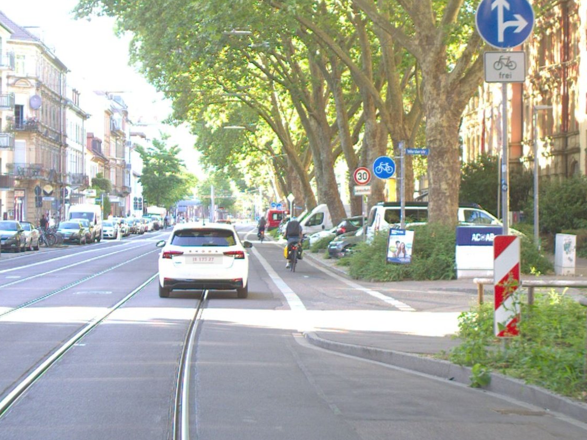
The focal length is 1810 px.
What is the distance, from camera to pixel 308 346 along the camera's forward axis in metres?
22.2

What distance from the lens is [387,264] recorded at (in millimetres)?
47240

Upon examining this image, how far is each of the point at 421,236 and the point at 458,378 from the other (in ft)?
94.2

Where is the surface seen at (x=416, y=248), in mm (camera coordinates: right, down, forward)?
(3173, 737, 46990)

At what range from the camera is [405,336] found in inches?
945

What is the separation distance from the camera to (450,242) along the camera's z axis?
47484mm

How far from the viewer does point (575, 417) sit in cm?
1528

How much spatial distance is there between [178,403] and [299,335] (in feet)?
31.8

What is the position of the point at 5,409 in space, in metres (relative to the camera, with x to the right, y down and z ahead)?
(-2.30, 1.50, 14.37)

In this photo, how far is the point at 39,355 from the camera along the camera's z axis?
1978cm

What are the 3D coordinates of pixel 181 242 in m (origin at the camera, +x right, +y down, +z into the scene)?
(-2.09, 0.42, 33.68)

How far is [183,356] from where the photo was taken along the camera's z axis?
2003cm

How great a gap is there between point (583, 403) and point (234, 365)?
4740mm

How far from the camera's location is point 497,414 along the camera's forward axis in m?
15.0

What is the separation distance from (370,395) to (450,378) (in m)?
2.50

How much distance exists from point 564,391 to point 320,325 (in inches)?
426

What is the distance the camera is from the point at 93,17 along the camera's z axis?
59.1 meters
